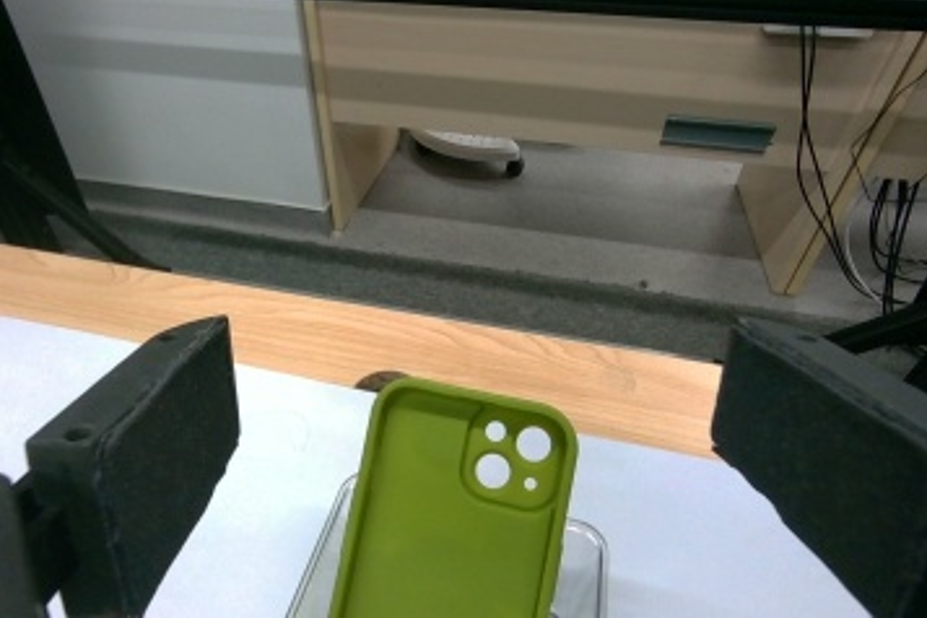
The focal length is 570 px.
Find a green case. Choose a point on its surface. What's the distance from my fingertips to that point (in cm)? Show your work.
Where the fingertips would meet: pixel (469, 338), depth ≈ 11.2 cm
Green case: pixel (455, 536), depth ≈ 20.6 cm
Forward = object depth − fingertip depth = 20.6 − 11.2 = 9.4 cm
Right of the fingertips ≈ 0.3 cm
Down from the fingertips ≈ 7.8 cm
Straight-line distance = √(forward² + right² + down²) = √(9.4² + 0.3² + 7.8²) = 12.2 cm
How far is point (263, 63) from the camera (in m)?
1.322
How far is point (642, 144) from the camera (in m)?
1.244
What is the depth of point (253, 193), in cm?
158.8
